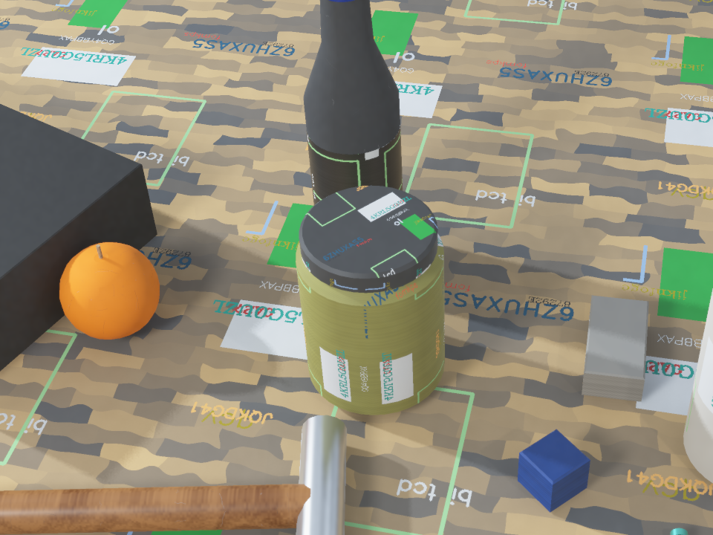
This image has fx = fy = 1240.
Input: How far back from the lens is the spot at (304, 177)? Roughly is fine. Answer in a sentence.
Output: Its depth is about 937 millimeters.
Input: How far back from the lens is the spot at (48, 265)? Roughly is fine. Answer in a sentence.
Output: Its depth is about 810 millimeters.
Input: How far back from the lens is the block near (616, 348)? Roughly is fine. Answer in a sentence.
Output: Its depth is about 764 millimeters.
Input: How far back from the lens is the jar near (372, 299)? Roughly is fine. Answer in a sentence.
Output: Its depth is about 693 millimeters.
